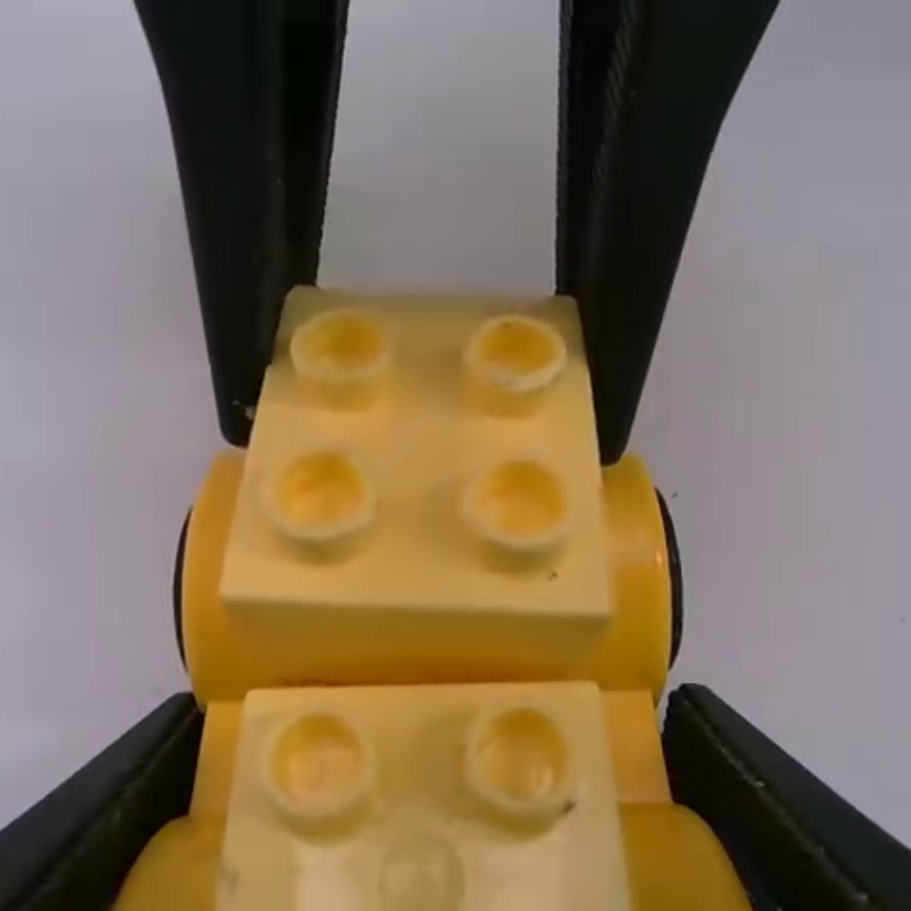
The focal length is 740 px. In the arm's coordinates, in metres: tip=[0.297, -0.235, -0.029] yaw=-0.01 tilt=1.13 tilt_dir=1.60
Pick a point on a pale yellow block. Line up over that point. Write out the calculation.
Pale yellow block: pixel (420, 799)
Going straight down, the gripper lands at: (443, 731)
Error right in the picture ≈ 0.001 m
Error up in the picture ≈ -0.017 m
Picture right, in the arm's axes = (cos(yaw), sin(yaw)) = (cos(-0.01), sin(-0.01)) = (1.000, -0.010)
Picture up, in the arm's axes = (-sin(yaw), cos(yaw)) = (0.010, 1.000)
Move = error right × picture right + error up × picture up = 0.001 × (1.000, -0.010) + (-0.017) × (0.010, 1.000) = (0.001, -0.017) m
New position = tip + move = (0.297, -0.235) + (0.001, -0.017) = (0.298, -0.252) m
Distance to move = √(0.001² + (-0.017)²) = 0.017 m
Already lined up (within 0.02 m)? 0.017 < 0.02, so yes
